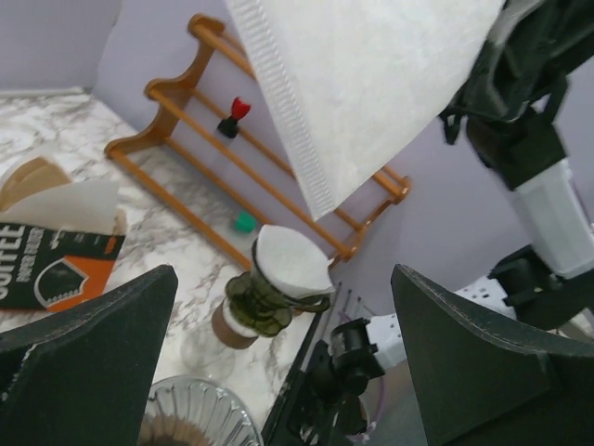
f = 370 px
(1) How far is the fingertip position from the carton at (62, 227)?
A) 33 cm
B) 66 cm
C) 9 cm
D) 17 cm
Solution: A
